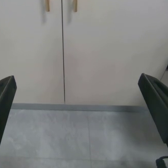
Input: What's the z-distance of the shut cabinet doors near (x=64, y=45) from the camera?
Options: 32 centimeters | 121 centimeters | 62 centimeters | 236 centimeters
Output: 62 centimeters
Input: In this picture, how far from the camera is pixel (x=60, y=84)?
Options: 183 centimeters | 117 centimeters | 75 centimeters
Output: 75 centimeters
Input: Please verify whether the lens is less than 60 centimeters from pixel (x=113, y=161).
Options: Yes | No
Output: No
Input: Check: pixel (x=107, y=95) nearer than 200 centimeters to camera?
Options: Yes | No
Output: Yes
